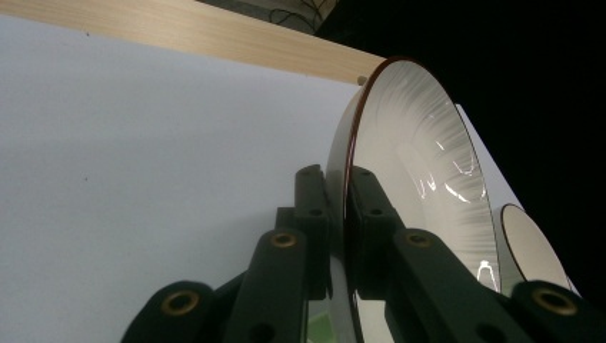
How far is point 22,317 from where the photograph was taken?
130 millimetres

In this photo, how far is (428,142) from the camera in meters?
0.204

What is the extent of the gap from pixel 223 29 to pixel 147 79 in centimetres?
14.2

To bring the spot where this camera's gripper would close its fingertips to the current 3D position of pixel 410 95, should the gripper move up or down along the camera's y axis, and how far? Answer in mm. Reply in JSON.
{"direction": "up", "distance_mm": 54}

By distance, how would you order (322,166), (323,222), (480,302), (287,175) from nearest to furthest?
(480,302) → (323,222) → (287,175) → (322,166)

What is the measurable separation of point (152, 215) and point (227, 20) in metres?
0.252

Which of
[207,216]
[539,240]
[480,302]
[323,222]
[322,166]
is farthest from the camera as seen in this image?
[539,240]

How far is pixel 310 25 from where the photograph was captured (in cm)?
181.8

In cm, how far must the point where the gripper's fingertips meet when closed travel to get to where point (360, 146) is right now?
6.6

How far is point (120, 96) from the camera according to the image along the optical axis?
0.670 feet

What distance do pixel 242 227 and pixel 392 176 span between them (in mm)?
103

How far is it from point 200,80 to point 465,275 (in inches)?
9.35

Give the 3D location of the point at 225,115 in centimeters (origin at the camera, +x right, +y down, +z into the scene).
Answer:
(-6.1, -4.4, 24.3)

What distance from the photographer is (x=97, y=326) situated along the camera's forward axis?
142mm

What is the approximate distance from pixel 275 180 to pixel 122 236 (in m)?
0.110

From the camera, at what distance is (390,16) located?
3.960ft

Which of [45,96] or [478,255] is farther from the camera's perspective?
[478,255]

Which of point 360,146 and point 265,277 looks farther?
point 360,146

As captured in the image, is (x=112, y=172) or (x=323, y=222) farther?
(x=112, y=172)

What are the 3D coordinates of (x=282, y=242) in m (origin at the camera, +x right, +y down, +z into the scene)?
(-0.005, 0.017, 0.075)

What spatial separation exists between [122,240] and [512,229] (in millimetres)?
365

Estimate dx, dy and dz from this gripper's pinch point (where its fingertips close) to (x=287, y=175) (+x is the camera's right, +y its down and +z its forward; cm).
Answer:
(-2.2, -0.5, 13.7)

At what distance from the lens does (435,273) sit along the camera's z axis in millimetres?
62

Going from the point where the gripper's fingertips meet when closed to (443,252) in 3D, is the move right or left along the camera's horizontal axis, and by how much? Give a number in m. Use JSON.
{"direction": "right", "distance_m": 0.021}

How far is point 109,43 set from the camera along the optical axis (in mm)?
218

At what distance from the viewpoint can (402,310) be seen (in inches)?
2.72

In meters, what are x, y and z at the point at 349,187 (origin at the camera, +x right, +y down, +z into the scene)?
(0.014, 0.005, 0.094)
